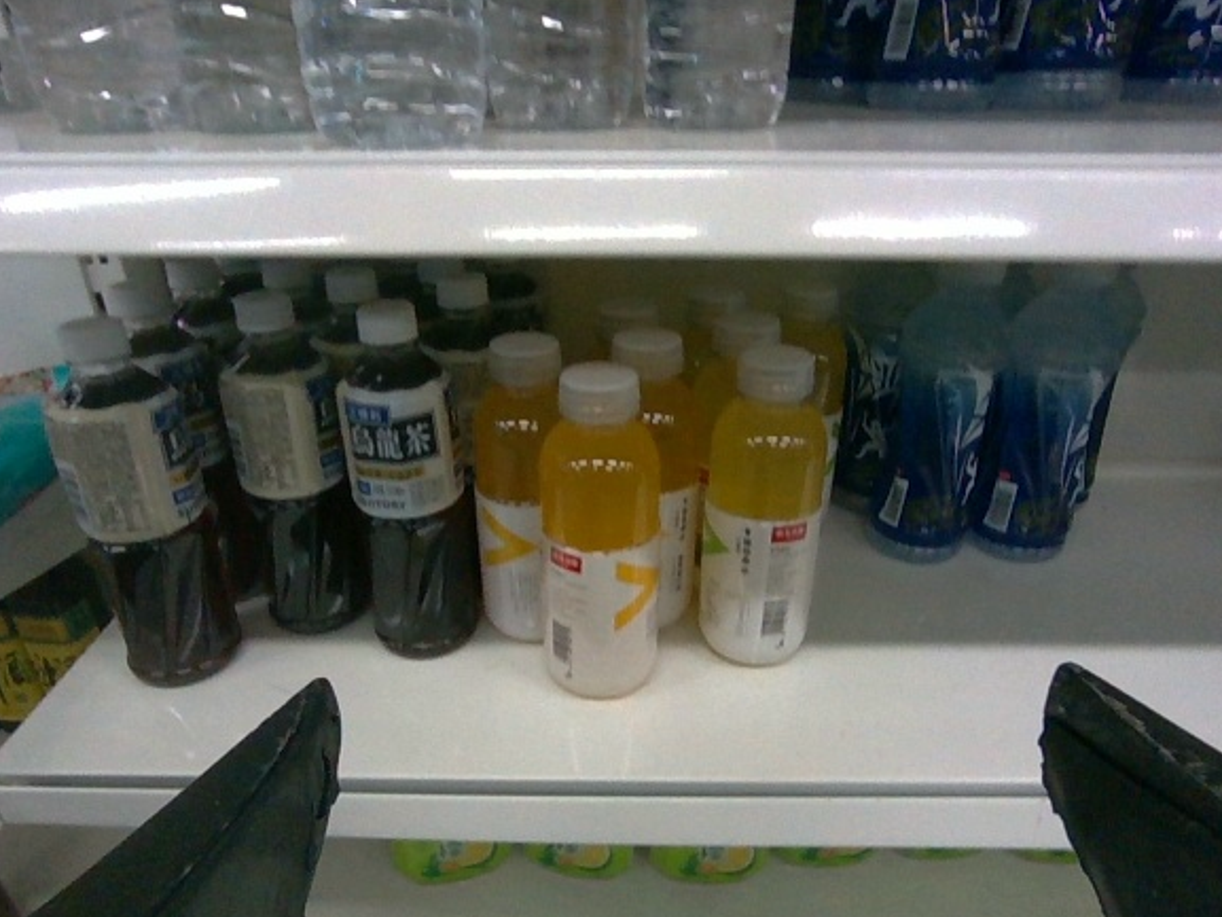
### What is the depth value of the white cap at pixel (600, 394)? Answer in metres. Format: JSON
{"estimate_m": 0.401}

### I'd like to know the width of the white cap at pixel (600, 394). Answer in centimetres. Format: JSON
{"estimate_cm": 3.8}

